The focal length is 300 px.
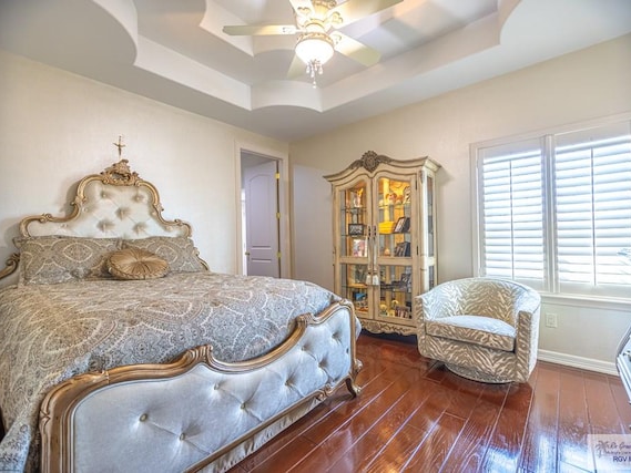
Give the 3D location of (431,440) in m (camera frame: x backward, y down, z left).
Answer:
(-1.64, 1.10, -0.63)

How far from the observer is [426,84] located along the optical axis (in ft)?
9.61

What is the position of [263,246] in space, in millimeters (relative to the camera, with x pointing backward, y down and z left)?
(-4573, 150, 786)

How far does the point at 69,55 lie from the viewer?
236cm

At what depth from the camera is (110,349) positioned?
1046 millimetres

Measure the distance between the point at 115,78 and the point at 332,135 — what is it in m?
2.44

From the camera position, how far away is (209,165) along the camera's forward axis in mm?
3599

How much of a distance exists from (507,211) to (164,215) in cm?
337

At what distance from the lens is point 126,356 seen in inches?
42.4

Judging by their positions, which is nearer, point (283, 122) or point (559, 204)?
point (559, 204)

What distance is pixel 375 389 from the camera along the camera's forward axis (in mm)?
2198

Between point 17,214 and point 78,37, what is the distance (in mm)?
1402

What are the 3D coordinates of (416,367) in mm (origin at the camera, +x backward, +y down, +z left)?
(-2556, 1102, -850)

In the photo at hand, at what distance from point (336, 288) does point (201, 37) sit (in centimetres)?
276

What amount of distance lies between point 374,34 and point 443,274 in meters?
2.36

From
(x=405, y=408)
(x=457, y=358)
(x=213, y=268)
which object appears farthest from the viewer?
(x=213, y=268)

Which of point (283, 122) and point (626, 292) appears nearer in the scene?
point (626, 292)

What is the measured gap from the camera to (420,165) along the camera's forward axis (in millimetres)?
2920

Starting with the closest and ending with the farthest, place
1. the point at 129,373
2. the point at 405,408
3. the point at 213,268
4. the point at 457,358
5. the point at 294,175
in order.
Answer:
the point at 129,373 → the point at 405,408 → the point at 457,358 → the point at 213,268 → the point at 294,175

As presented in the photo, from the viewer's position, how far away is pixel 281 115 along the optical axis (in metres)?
3.60

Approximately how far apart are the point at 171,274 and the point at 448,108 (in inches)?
122

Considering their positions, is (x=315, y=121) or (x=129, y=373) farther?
(x=315, y=121)

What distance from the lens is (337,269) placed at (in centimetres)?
352
